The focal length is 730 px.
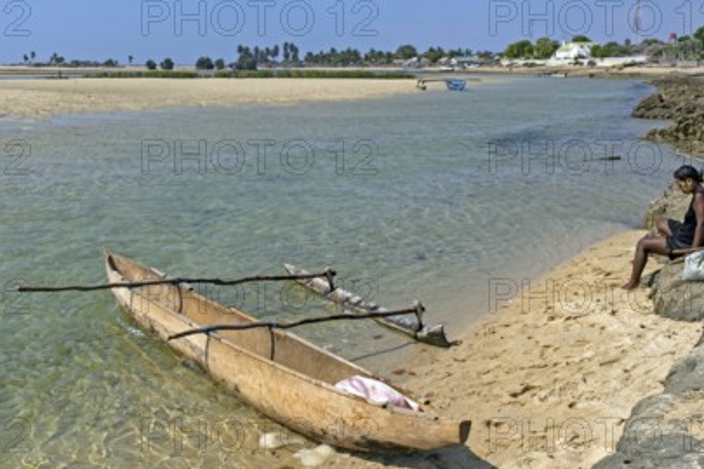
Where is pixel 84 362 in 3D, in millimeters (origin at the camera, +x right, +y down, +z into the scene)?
(-3513, 1675, 9481)

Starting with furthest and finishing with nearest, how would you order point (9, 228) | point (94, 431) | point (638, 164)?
point (638, 164) > point (9, 228) > point (94, 431)

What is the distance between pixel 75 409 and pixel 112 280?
10.5 feet

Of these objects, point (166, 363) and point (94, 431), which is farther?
point (166, 363)

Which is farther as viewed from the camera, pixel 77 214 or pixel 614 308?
pixel 77 214

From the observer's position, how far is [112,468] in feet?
23.3

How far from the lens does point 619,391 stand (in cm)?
766

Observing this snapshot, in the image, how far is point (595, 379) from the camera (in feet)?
26.7

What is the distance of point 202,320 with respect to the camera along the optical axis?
1042 cm

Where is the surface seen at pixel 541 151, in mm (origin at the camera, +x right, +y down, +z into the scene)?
(8369, -3677, 32806)

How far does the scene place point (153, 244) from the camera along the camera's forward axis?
15.4 m

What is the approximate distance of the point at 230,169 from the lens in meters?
25.7

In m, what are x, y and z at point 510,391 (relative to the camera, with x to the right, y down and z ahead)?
(1.75, 1.75, 8.35)

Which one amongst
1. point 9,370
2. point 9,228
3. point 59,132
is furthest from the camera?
point 59,132

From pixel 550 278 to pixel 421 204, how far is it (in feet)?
24.5

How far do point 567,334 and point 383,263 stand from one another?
200 inches

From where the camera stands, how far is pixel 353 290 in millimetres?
12675

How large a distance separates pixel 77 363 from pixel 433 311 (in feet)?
17.6

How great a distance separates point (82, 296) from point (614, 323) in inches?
321

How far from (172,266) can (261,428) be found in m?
6.53

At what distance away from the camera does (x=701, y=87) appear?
62855mm

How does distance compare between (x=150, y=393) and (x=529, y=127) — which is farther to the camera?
(x=529, y=127)

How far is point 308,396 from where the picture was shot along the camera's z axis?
721cm
